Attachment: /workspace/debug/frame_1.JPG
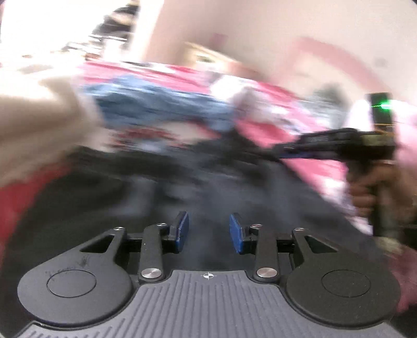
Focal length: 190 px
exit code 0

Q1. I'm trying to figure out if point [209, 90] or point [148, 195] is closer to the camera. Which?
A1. Point [148, 195] sits closer.

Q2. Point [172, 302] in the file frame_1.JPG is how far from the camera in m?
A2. Point [172, 302] in the file frame_1.JPG sits about 0.049 m away.

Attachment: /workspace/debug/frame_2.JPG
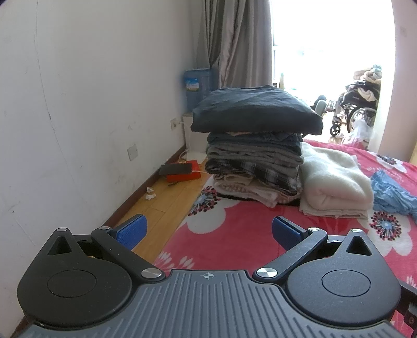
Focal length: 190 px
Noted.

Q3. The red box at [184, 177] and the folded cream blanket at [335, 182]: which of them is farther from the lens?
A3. The more distant is the red box.

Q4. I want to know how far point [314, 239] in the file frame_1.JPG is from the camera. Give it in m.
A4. Close to 0.082 m.

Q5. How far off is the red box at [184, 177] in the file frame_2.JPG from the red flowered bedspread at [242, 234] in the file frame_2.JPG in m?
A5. Estimated: 1.190 m.

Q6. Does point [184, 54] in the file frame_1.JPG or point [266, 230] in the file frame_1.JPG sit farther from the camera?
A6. Point [184, 54] in the file frame_1.JPG is further.

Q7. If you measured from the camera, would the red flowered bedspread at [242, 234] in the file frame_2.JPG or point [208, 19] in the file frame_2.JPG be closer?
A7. The red flowered bedspread at [242, 234] in the file frame_2.JPG sits closer.

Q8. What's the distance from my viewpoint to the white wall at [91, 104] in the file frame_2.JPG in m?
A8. It's 0.941 m away.

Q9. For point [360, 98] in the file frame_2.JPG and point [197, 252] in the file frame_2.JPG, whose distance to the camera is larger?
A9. Point [360, 98] in the file frame_2.JPG is deeper.

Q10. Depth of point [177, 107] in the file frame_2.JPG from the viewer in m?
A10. Estimated at 1.795 m.

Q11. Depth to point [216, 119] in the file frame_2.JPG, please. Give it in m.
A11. I'd estimate 0.550 m.

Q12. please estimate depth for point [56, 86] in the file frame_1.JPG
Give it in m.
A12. Roughly 0.158 m from the viewpoint.

